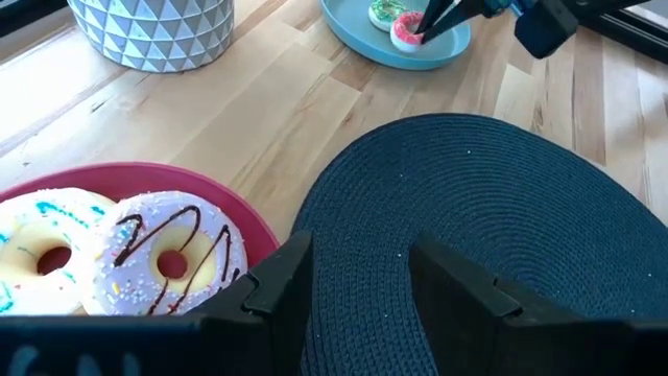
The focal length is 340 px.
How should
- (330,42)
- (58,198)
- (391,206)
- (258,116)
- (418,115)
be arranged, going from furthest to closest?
(330,42), (418,115), (258,116), (391,206), (58,198)

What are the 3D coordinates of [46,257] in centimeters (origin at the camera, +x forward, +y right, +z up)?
(18.6, -16.2, -3.7)

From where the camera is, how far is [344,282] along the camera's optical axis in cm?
23.0

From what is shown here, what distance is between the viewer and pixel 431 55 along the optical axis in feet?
1.277

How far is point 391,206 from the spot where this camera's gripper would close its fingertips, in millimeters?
165

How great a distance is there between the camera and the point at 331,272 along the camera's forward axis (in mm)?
232

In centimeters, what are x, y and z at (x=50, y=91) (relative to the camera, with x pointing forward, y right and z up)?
(25.9, -22.2, 7.8)

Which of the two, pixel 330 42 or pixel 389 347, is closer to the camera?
pixel 389 347

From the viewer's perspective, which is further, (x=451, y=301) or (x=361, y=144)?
(x=361, y=144)

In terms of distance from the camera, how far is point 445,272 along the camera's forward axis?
7.9cm

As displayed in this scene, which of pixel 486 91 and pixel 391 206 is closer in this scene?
pixel 391 206

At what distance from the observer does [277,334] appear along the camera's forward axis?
0.199 ft

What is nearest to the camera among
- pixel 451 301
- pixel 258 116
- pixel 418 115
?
pixel 451 301

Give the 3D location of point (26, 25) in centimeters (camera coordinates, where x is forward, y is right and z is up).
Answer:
(28.7, -26.5, 14.2)

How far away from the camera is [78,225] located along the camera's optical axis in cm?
18.2

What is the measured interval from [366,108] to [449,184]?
10.7cm

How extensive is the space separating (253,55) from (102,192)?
193 millimetres

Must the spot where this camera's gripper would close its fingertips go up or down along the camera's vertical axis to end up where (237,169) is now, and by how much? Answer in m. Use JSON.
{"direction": "up", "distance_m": 0.036}

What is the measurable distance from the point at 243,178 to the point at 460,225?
178 mm

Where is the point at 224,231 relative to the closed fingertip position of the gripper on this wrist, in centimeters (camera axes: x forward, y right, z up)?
(8.9, -7.6, -0.4)

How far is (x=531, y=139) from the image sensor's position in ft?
1.164

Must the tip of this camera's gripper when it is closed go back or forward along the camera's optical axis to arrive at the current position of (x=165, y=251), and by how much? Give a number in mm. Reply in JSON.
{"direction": "forward", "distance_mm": 72}

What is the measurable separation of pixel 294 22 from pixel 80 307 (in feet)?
1.093

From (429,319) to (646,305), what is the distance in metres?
0.301

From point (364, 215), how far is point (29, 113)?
0.259 metres

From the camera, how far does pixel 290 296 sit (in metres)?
0.070

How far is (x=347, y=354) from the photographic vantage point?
0.677 ft
